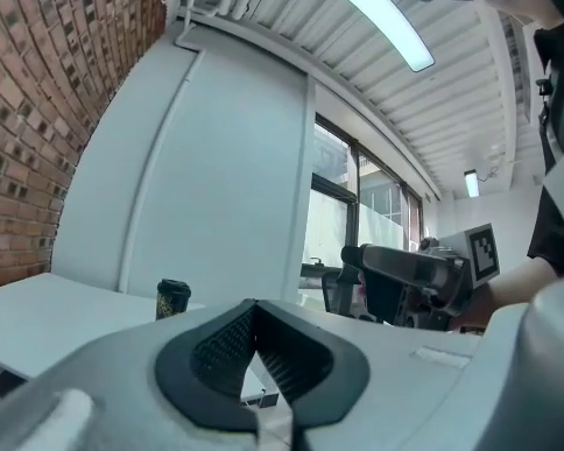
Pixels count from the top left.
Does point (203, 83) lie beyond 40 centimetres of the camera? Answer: Yes.
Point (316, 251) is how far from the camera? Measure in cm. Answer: 169.4 centimetres or so.
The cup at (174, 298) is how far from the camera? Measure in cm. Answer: Maybe 35.0 centimetres.
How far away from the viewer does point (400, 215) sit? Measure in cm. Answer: It's 284.0 centimetres away.
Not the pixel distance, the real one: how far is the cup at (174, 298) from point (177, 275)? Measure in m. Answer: About 0.477 metres apart.
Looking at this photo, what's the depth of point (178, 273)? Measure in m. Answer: It's 0.752 metres away.
